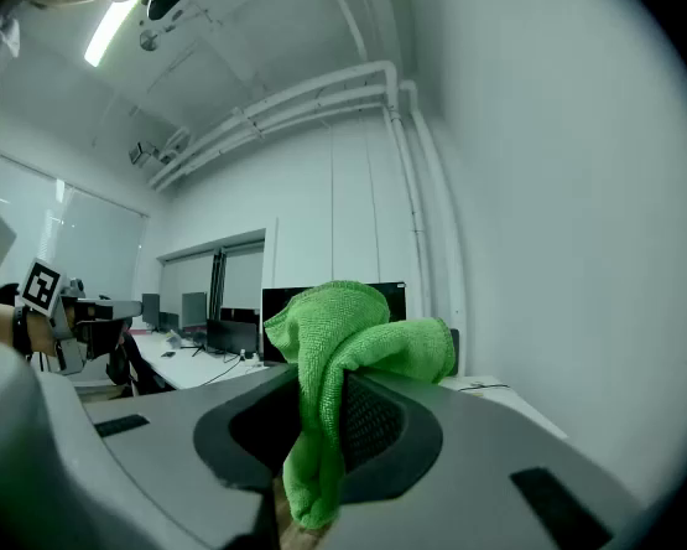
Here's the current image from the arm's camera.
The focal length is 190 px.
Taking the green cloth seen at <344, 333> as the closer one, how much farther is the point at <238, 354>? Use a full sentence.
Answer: From the viewpoint, the point at <238, 354> is farther than the green cloth seen at <344, 333> by approximately 3.6 ft.
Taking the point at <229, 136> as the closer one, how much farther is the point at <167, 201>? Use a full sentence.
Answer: From the viewpoint, the point at <167, 201> is farther than the point at <229, 136> by approximately 2.1 ft.
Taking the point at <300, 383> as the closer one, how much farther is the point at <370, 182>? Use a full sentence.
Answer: From the viewpoint, the point at <370, 182> is farther than the point at <300, 383> by approximately 3.9 ft.
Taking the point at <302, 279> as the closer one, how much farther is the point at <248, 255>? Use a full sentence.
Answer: From the viewpoint, the point at <248, 255> is farther than the point at <302, 279> by approximately 1.3 ft.
